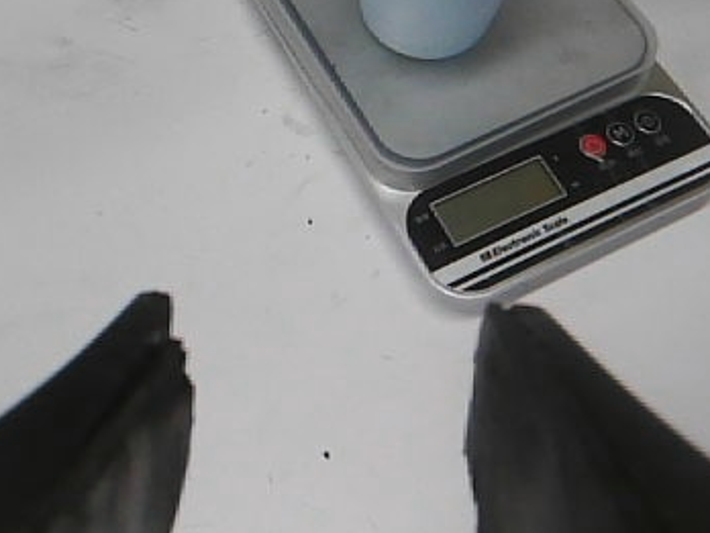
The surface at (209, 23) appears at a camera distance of 18.3 inches.
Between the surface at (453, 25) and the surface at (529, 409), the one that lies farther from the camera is the surface at (453, 25).
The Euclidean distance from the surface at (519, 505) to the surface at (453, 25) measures 12.1 inches.
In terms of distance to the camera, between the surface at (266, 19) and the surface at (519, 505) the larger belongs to the surface at (266, 19).
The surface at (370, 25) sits 16.3 inches from the camera.
